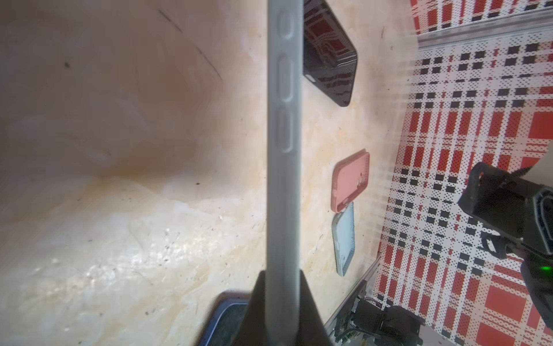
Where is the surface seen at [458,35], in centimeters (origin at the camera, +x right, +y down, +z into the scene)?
(55.6, -39.7, 61.0)

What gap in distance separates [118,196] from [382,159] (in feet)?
1.860

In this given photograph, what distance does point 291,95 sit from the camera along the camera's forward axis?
2.19 inches

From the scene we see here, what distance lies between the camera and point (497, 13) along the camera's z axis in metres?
0.535

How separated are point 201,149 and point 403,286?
34.85 inches

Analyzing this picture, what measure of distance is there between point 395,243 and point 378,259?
8.6 centimetres

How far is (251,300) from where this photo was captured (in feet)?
0.242

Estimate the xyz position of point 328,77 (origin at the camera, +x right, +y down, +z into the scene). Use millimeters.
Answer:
(57, -104, 231)

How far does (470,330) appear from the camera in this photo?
0.612 metres

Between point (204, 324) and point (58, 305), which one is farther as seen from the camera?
point (204, 324)

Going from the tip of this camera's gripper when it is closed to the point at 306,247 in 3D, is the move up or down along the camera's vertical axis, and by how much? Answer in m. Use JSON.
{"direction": "down", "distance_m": 0.052}

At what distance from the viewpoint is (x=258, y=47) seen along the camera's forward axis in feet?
0.516

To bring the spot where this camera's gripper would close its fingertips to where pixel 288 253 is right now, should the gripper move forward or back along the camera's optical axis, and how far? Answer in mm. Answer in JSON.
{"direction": "back", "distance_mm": 36}

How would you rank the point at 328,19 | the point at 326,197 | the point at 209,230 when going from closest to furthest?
the point at 209,230 < the point at 328,19 < the point at 326,197

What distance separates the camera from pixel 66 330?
0.327 feet

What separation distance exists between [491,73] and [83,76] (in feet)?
2.946

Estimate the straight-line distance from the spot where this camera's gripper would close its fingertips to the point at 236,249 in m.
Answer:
0.096

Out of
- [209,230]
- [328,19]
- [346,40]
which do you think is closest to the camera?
[209,230]

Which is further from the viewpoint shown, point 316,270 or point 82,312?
point 316,270

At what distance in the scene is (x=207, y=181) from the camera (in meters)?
0.144

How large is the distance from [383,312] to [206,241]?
0.527 meters

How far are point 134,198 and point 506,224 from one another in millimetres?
398

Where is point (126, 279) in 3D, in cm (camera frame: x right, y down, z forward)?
(-9.2, 6.0, 11.6)

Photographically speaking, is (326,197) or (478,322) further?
(478,322)

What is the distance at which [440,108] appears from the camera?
2.139 ft

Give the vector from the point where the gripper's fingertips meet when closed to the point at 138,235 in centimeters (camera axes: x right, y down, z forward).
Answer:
(-8.4, -1.5, 2.3)

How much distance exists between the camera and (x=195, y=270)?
0.150 m
